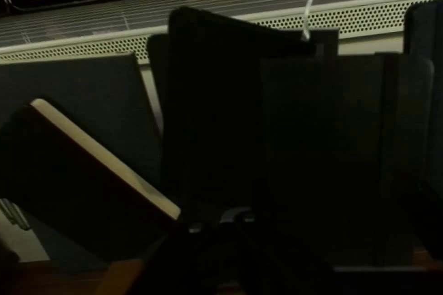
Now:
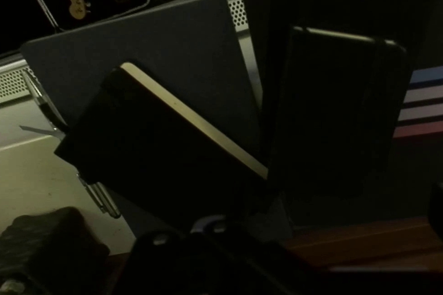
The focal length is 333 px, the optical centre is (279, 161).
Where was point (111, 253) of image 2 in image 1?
[21, 260]
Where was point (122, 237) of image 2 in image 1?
[31, 247]
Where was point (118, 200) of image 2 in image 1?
[31, 218]
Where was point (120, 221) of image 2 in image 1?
[29, 233]
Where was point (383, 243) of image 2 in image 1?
hidden
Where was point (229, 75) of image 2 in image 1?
[137, 121]
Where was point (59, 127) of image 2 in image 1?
out of view
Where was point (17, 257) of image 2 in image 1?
out of view
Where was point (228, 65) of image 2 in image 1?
[137, 112]
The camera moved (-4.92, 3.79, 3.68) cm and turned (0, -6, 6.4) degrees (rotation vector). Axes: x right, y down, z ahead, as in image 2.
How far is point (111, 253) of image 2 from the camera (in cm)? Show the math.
In image 1: (21, 260)
Lens distortion: small
Without the rotation = (21, 260) rotated by (0, 6, -6.4) degrees = (84, 278)
Shift in x = 84 - 111 = -27 px
Pixels from centre = 84 - 279 = -195 px
Depth = (focal length * move right - pixels from centre * move ahead) / shift = (333 * (-4.92) - (-195) * 3.68) / (-27) = (-1638.36 - (-717.6)) / (-27) = -920.76 / (-27) = 34.1 cm
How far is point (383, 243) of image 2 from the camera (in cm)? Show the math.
In image 1: hidden, so can't triangulate
Depth ≈ 29.3 cm
